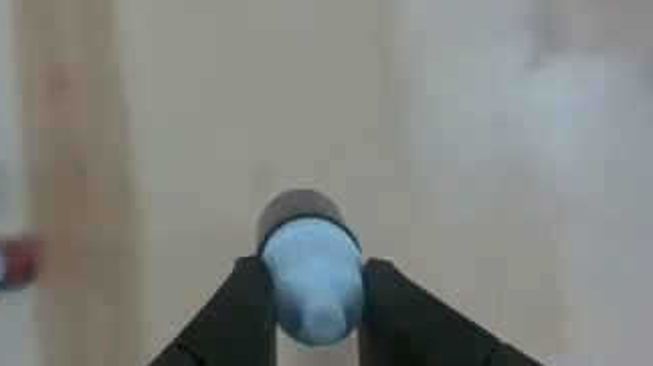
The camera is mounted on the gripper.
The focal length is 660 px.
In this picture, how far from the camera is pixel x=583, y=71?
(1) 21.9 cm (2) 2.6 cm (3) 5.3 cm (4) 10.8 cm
(1) 21.9 cm
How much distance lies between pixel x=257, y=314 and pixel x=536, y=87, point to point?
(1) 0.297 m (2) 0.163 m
(2) 0.163 m
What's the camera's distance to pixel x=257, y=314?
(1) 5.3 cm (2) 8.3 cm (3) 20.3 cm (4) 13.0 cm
(2) 8.3 cm
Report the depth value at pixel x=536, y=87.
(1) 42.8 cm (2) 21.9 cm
(2) 21.9 cm
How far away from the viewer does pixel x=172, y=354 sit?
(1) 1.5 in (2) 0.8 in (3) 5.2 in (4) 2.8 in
(4) 2.8 in
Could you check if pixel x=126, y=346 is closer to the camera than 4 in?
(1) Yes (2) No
(2) No
